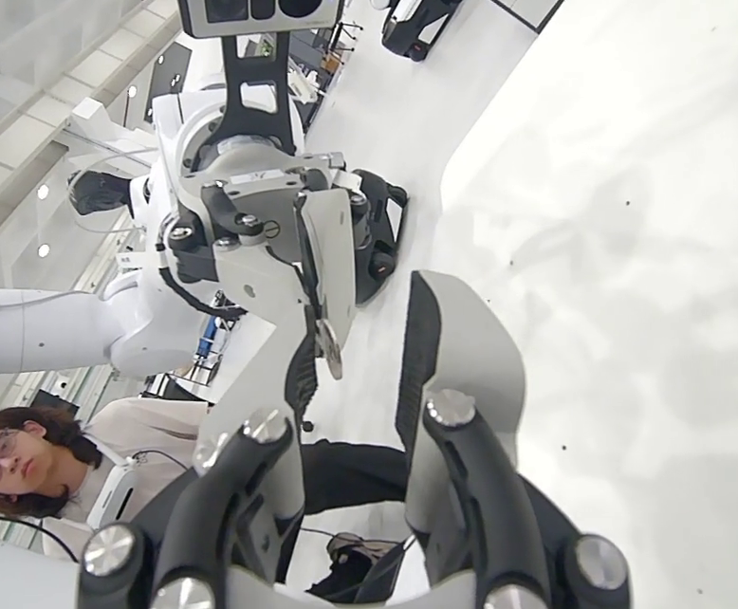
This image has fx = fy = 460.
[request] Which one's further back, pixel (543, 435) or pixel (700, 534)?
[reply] Pixel (543, 435)
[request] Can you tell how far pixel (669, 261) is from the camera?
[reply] Roughly 211 mm
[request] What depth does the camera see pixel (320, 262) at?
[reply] Roughly 175 mm
